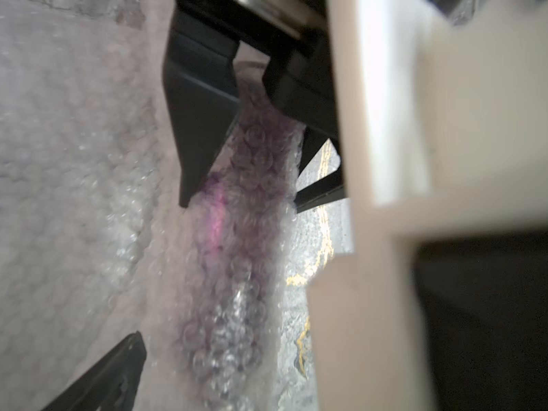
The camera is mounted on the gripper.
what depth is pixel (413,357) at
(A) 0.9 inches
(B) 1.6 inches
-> B
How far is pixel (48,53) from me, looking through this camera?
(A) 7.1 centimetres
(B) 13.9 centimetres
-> B
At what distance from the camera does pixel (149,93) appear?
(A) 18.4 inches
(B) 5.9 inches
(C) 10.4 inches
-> B
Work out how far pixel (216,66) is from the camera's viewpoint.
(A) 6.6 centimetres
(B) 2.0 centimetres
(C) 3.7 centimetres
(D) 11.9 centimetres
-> A
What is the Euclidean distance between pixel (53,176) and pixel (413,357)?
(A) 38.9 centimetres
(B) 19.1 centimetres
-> B
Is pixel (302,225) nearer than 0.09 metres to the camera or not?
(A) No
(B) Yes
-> A
